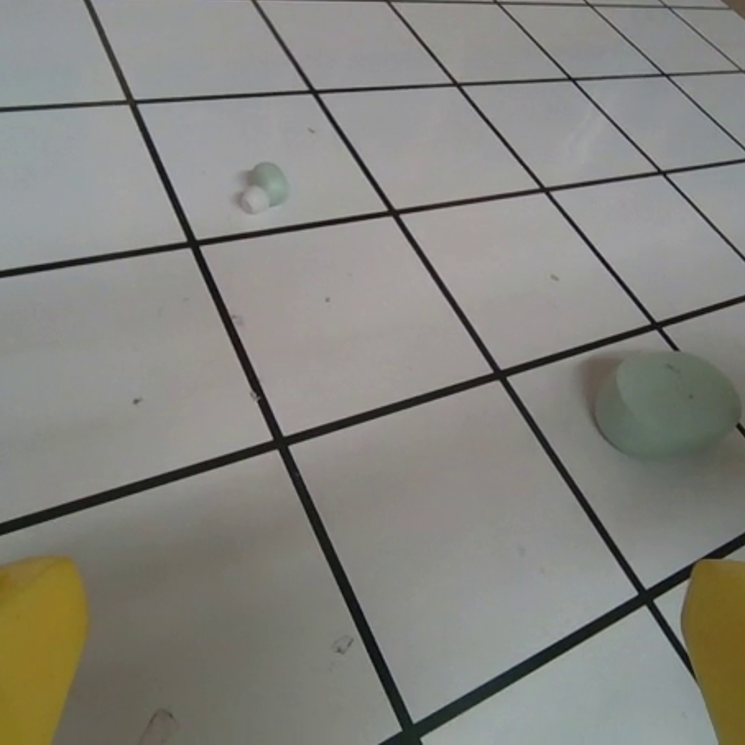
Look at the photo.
Q1. the mint charging case how wide
Options: 30 millimeters | 61 millimeters | 124 millimeters
A1. 61 millimeters

Q2. What depth would a depth sensor at the camera report for the mint charging case?
Options: 507 millimeters | 256 millimeters
A2. 256 millimeters

